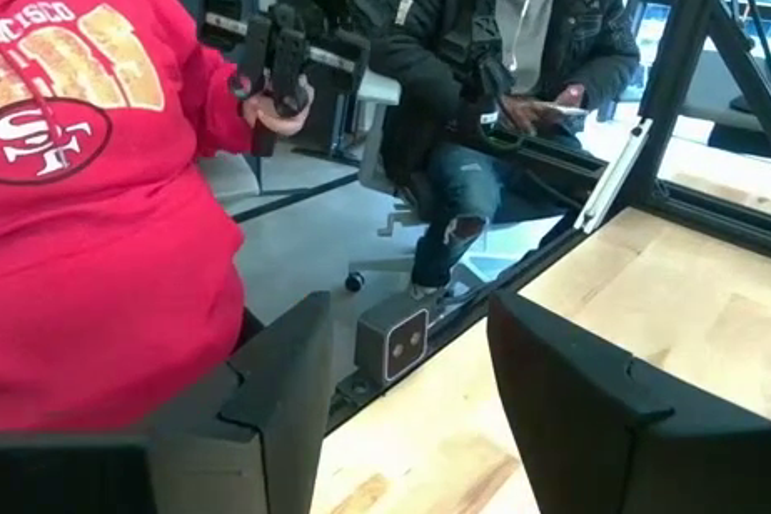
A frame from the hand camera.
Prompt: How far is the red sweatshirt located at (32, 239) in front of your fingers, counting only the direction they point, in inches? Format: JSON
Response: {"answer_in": 10.4}

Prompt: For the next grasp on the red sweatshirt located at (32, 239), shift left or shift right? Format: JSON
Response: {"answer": "left"}

